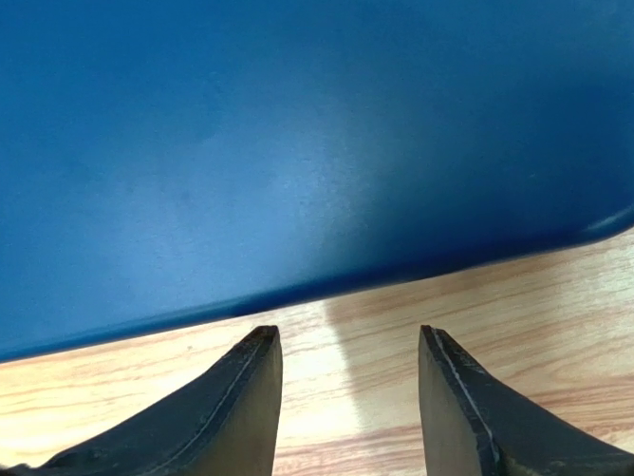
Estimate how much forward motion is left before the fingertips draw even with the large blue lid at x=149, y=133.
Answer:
1.2cm
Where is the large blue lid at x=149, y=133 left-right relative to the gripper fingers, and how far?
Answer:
3.7cm left
